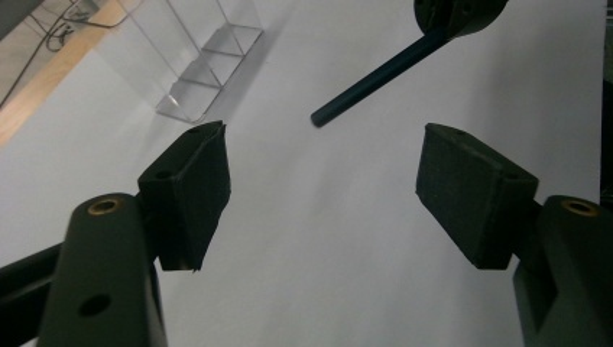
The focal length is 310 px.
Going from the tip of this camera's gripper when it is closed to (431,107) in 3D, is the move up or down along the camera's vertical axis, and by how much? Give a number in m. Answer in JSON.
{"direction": "up", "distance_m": 0.045}

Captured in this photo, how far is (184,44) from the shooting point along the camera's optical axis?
240 mm

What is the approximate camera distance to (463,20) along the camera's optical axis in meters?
0.111

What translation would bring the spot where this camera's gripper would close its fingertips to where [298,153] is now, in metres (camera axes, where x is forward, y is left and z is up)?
(0.133, 0.011, 0.010)

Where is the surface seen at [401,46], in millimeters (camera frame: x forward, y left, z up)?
(269, -81, 109)

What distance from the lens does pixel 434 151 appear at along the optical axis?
0.337 ft

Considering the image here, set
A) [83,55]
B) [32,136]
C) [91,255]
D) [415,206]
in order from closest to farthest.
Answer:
[91,255], [415,206], [32,136], [83,55]

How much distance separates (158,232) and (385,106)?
20.3cm

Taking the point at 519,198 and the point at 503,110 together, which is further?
the point at 503,110

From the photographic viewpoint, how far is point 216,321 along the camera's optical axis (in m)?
0.195

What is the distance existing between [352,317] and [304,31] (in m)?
0.258

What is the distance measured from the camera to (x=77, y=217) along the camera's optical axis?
0.227 ft

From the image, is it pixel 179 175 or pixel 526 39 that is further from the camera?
pixel 526 39

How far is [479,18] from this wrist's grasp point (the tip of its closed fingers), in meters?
0.078

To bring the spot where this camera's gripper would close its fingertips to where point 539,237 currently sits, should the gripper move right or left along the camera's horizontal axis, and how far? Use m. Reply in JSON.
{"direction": "right", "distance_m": 0.049}

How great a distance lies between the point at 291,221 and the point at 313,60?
154 millimetres

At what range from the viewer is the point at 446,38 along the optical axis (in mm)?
119

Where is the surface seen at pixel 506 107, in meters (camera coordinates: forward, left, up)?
(0.221, -0.142, 0.047)

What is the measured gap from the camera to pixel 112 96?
1.081ft

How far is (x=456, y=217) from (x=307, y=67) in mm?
223

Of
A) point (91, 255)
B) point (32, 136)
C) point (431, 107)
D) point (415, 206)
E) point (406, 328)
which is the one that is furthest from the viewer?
point (32, 136)

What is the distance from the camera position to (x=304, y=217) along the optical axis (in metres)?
0.215

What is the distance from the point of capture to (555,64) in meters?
0.228

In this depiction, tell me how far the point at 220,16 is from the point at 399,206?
21.5 centimetres

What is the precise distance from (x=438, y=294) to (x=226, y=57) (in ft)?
0.850

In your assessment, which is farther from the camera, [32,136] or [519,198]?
[32,136]

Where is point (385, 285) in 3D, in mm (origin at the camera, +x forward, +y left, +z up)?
(184, -46, -66)
